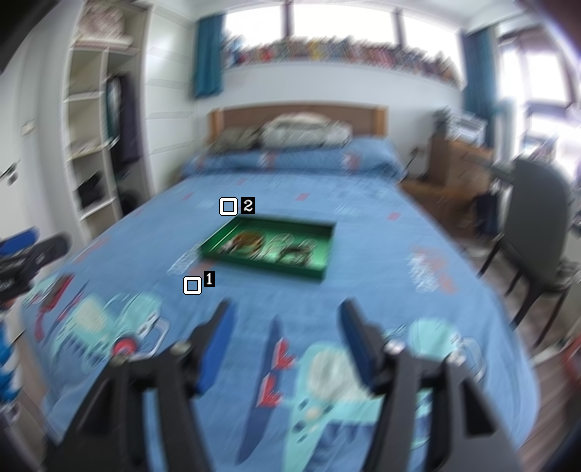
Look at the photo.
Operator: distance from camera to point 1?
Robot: 17.1 inches
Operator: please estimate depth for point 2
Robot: 33.3 inches
